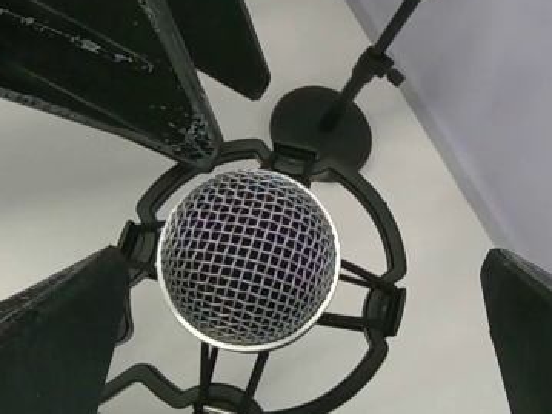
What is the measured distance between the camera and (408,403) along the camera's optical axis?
0.553m

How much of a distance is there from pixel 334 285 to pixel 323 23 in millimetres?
612

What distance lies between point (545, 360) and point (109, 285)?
92 mm

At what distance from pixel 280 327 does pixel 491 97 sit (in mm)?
563

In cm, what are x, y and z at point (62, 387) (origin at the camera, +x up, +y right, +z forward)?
(-3.3, -3.9, 11.5)

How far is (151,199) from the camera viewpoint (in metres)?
0.212

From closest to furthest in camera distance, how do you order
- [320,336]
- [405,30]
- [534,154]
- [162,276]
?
[162,276]
[320,336]
[534,154]
[405,30]

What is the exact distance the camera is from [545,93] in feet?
1.930

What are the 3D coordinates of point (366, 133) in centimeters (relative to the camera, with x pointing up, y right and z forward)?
(8.1, 10.0, 65.3)

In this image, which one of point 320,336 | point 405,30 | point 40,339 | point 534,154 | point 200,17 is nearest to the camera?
point 40,339

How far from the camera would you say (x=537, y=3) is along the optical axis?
0.565 m

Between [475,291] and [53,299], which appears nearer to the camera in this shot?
[53,299]

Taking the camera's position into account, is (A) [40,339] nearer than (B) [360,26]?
Yes

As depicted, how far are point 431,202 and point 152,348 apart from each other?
13.10 inches

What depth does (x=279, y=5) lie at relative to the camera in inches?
28.34

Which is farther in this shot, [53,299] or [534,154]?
[534,154]

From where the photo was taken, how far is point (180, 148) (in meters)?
0.188

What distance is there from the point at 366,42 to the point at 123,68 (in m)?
0.603

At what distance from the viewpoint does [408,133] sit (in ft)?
2.269

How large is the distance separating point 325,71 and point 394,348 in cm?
32.2

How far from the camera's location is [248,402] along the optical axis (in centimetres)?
19.6

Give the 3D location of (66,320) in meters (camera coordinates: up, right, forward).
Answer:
(-0.021, -0.039, 0.115)

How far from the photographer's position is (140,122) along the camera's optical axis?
18.5cm
